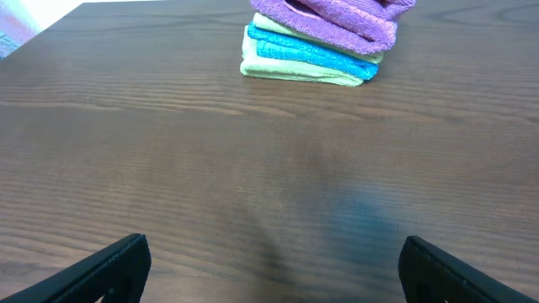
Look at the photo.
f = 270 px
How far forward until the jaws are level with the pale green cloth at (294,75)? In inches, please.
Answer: Around 11.1 inches.
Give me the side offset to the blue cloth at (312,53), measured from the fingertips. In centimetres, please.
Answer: Right: 4.7 centimetres.
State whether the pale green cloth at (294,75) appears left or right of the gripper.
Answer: Right.
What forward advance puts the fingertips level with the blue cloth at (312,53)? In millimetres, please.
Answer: Around 262 millimetres.
